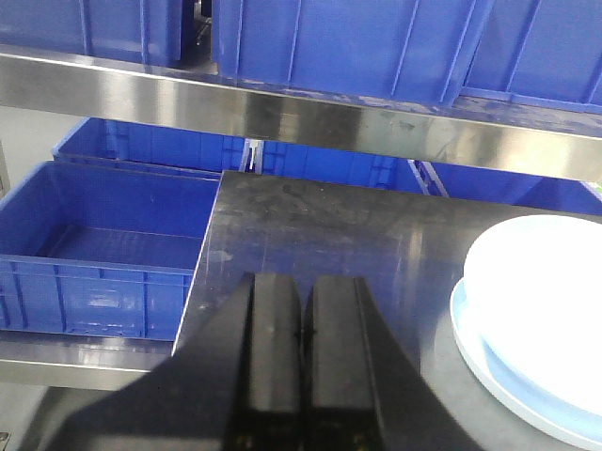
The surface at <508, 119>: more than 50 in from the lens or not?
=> No
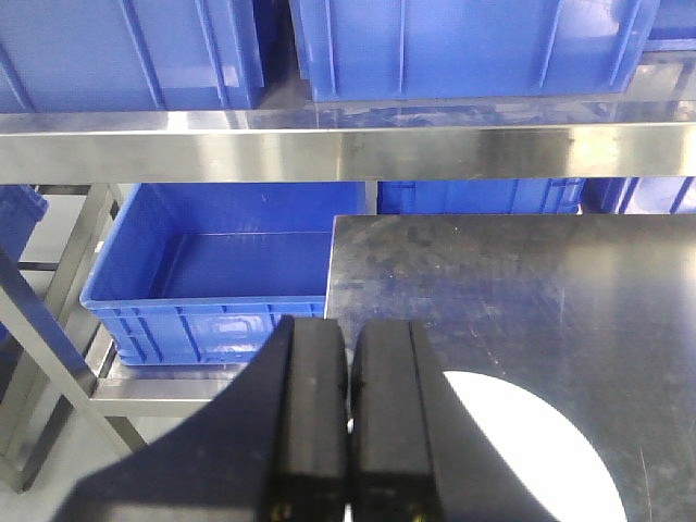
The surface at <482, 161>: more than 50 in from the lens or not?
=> No
